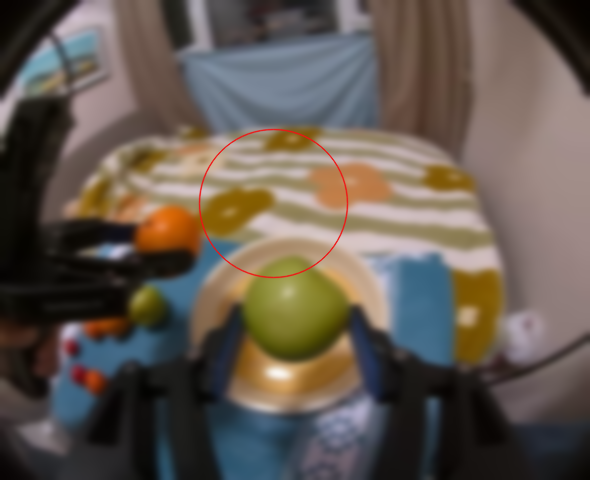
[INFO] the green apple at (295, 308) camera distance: 9 cm.
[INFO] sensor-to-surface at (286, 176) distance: 78 cm.
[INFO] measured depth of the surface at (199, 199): 80 cm.
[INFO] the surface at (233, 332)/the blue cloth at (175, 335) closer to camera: The surface at (233, 332).
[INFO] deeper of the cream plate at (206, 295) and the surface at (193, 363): The cream plate at (206, 295).
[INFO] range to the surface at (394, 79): 83 cm.
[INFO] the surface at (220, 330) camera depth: 9 cm.
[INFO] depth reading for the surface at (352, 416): 16 cm.
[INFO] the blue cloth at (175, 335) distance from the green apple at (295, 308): 22 cm.
